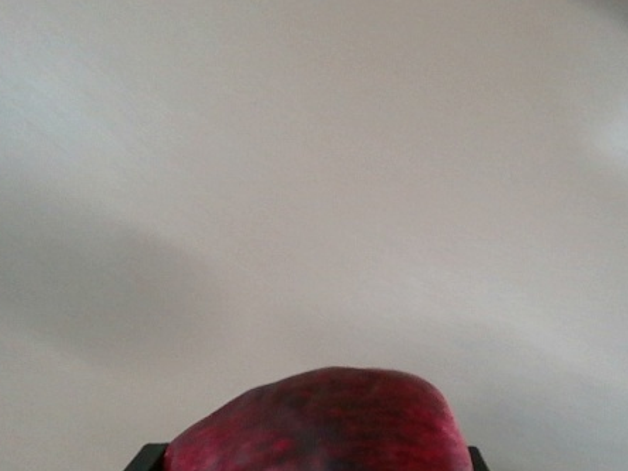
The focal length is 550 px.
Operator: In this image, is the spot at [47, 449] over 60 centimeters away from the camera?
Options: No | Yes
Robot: No
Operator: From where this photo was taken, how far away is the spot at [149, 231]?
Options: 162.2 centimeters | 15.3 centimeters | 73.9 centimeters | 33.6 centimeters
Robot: 33.6 centimeters
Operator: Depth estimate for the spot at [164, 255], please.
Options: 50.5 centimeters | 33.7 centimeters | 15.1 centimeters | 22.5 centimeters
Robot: 33.7 centimeters
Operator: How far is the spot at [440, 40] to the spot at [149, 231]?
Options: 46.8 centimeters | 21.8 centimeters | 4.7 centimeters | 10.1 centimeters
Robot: 21.8 centimeters
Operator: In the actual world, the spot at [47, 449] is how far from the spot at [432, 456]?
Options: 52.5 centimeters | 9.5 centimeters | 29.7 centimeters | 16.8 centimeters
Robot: 29.7 centimeters
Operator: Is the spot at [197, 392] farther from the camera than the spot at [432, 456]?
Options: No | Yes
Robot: Yes
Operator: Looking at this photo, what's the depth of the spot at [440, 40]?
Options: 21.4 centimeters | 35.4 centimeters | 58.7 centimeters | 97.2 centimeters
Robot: 35.4 centimeters
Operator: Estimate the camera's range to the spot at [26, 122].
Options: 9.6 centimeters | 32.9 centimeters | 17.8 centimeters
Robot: 32.9 centimeters
